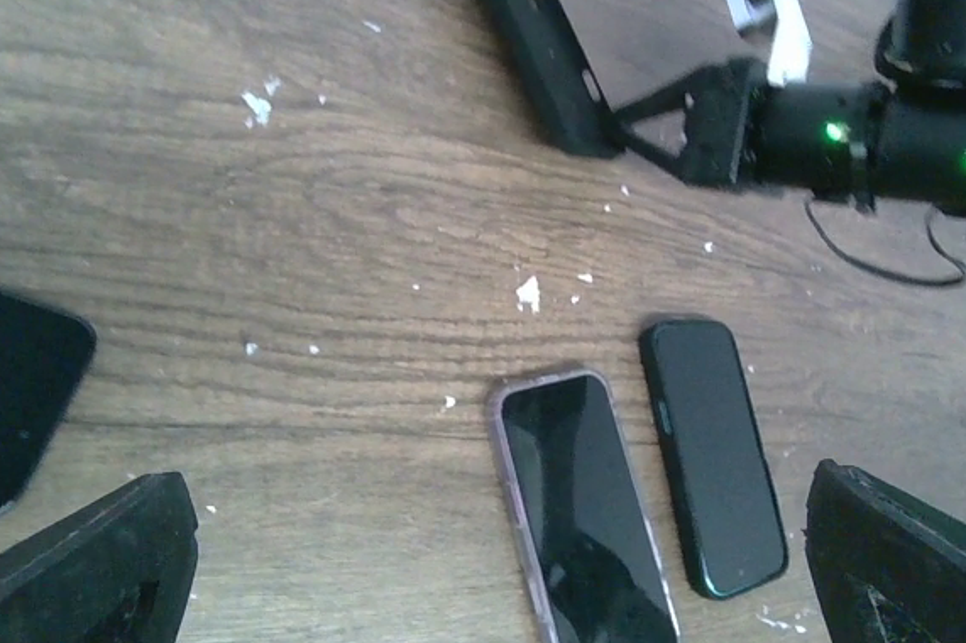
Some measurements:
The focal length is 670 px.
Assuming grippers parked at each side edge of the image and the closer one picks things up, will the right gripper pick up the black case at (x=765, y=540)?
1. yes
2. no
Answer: 1
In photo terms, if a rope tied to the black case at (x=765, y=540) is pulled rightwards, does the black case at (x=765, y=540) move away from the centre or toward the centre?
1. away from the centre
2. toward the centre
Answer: 1
